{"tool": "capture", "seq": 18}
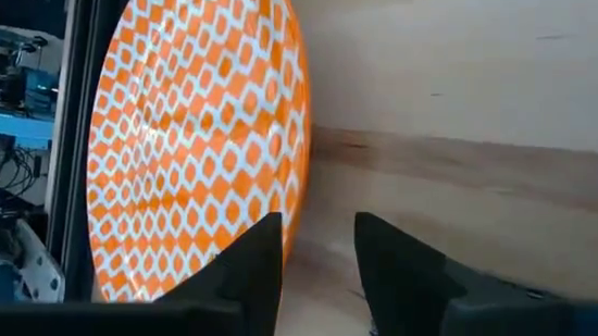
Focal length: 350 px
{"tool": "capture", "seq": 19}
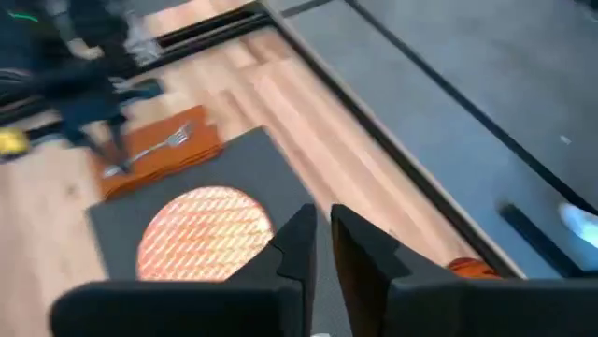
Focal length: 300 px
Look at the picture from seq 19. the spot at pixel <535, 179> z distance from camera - 1467 millimetres
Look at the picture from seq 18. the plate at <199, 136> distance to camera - 188 millimetres
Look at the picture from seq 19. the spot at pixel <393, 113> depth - 1632 millimetres
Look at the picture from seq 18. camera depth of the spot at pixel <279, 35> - 141 millimetres
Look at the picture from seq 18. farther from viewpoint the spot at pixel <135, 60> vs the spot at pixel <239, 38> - the spot at pixel <135, 60>
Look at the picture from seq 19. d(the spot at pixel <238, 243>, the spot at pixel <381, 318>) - 464 millimetres
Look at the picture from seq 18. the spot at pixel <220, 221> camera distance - 169 millimetres
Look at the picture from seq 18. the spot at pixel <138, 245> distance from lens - 218 millimetres
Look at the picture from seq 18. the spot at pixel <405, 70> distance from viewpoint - 115 millimetres
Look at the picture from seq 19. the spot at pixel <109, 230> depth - 513 millimetres
